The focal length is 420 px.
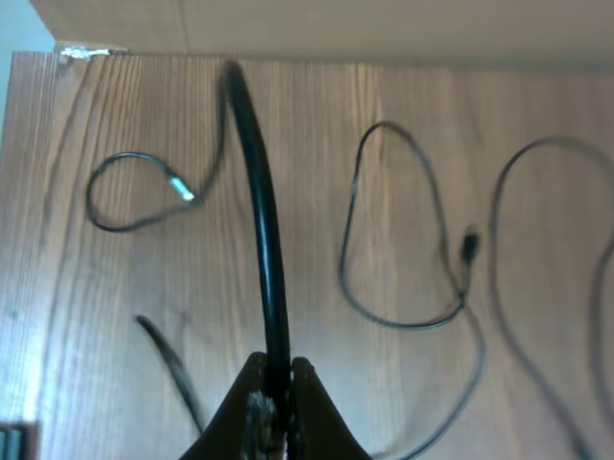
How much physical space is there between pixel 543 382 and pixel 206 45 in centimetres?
53.4

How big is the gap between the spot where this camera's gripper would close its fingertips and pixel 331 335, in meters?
0.36

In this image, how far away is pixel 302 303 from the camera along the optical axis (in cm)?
44.3

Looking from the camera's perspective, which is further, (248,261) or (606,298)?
(606,298)

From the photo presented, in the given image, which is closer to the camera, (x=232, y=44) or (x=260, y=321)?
(x=260, y=321)

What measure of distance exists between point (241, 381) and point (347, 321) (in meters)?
0.38

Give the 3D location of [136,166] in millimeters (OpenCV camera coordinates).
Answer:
(-189, -70, 450)

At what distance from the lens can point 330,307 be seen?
0.45m

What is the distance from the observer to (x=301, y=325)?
0.44 m

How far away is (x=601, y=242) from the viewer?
0.51 meters

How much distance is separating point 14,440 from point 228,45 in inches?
18.00

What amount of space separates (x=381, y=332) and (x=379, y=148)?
0.21m

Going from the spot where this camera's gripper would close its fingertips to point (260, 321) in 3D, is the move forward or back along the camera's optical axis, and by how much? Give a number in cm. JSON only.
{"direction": "forward", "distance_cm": 33.8}

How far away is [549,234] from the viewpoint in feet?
1.65

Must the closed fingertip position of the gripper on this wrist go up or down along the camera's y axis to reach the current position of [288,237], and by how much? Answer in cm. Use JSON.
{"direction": "up", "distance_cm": 2.6}

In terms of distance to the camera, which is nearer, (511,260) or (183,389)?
(183,389)

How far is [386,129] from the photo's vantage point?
0.50 meters

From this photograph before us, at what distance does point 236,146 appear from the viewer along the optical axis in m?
0.47

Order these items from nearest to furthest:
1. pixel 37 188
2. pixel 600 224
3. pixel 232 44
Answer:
pixel 37 188
pixel 232 44
pixel 600 224

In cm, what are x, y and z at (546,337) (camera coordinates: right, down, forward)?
(26.8, 12.1, 47.5)

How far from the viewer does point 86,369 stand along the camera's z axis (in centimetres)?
40.0

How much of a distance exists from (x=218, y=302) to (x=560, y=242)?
1.324 ft

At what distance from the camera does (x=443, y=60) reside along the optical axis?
0.53 m

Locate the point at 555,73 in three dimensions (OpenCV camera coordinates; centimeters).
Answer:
(32.3, -20.4, 55.2)

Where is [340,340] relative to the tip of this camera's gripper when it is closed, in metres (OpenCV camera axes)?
(0.041, 0.083, 0.346)

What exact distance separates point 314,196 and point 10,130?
34.3cm

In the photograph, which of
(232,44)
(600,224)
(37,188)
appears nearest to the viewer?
(37,188)
